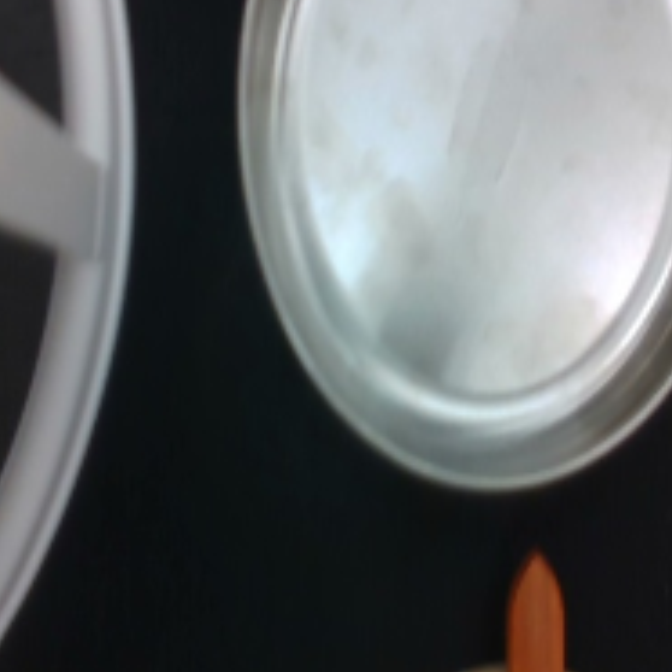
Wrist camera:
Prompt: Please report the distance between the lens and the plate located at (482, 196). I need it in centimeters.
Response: 29.8

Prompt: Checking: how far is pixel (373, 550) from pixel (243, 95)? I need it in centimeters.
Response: 10.9

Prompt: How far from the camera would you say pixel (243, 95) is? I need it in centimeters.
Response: 28.8

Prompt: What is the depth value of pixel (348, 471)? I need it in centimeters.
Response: 29.8

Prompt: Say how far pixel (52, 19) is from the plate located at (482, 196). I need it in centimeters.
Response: 14.3

